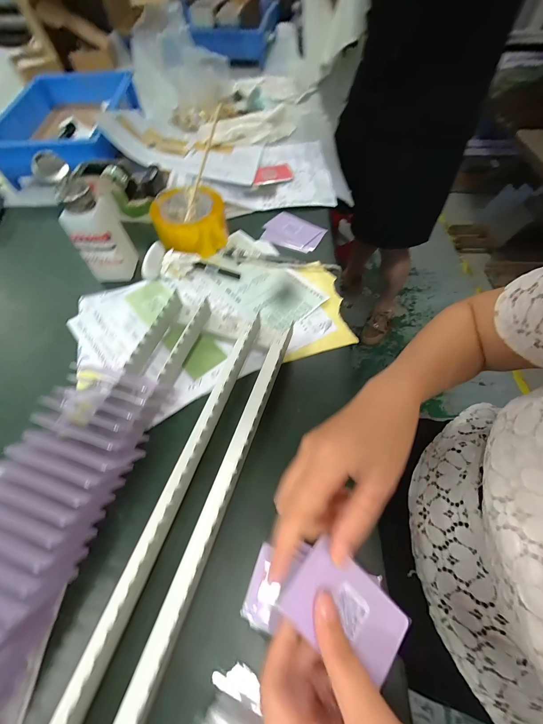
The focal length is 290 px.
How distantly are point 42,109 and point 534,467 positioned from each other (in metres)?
1.026

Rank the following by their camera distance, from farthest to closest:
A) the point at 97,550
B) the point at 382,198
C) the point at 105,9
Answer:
the point at 382,198, the point at 105,9, the point at 97,550

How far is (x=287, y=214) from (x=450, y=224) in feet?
4.406

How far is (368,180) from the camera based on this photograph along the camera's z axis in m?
1.012

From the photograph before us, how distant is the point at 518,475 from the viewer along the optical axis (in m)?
0.221

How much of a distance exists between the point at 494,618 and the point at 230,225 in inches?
23.28

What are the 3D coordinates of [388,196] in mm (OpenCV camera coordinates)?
(448, -633, 1132)

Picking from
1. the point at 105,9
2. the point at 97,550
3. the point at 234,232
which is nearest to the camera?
the point at 97,550

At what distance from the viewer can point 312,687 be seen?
6.63 inches

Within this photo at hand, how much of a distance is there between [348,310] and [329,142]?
769mm

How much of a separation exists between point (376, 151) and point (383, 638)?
1.036m

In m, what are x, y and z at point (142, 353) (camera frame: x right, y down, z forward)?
(-0.146, -0.010, 0.335)

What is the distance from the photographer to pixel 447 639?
1.031ft

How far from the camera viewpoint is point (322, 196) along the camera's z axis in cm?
51.8

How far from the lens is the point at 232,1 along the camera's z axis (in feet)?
2.686

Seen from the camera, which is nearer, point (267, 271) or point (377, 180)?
point (267, 271)

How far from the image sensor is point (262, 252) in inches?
17.88

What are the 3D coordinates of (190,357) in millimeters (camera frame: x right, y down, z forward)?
(-102, -6, 369)

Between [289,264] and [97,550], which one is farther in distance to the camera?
[289,264]

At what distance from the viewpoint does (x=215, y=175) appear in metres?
0.530

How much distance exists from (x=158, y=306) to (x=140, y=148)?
0.363 m

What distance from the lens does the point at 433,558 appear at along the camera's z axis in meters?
0.332

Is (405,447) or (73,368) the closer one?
(405,447)
